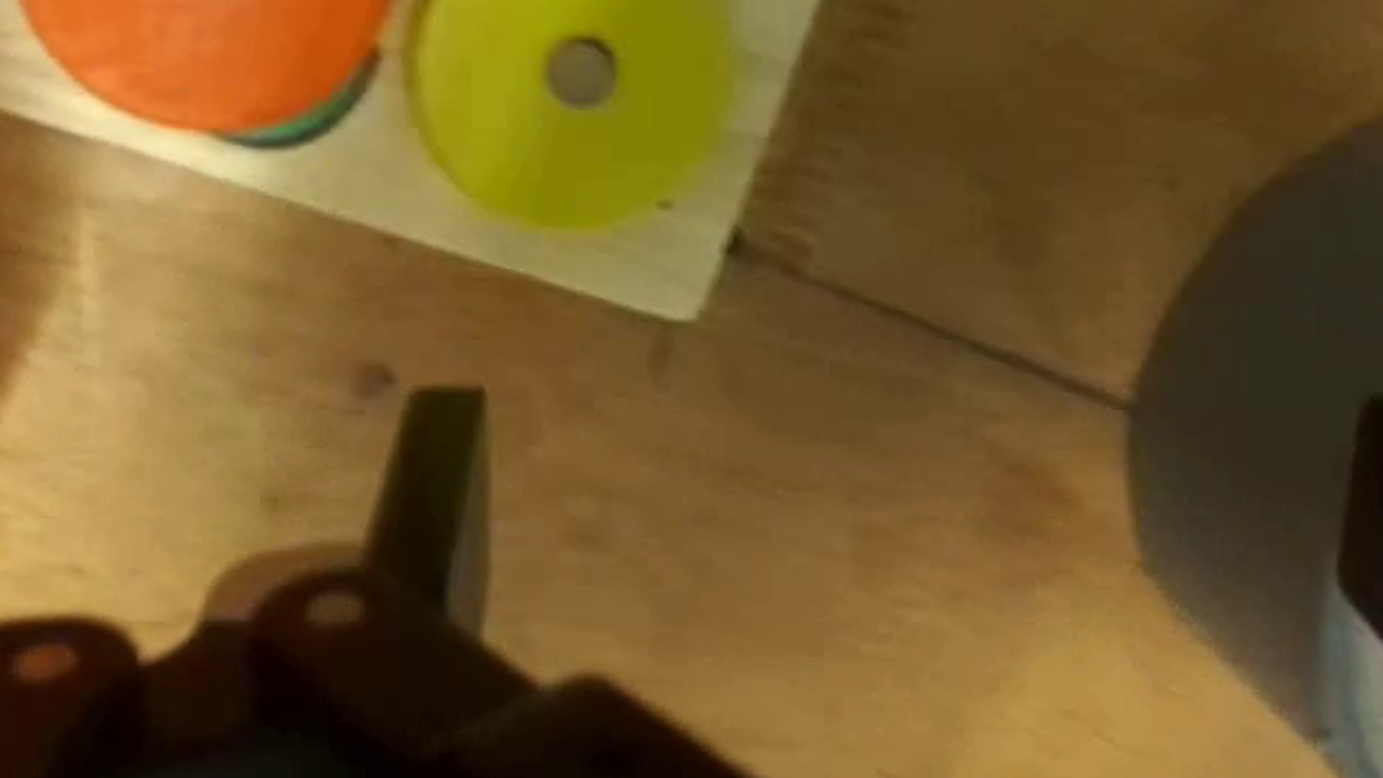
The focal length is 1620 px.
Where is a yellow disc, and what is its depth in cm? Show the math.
Location: (569, 53)
Edge pixels: (410, 61), (732, 61)
Size in the image = 732 − 410 = 322 px
True size ≈ 3.5 cm
Distance from the camera = focal length × true size ÷ size in the image = 1620 × 3.5 ÷ 322 = 17.6 cm
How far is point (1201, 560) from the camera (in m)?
0.210
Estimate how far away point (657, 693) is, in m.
0.225
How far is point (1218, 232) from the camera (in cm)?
21.9
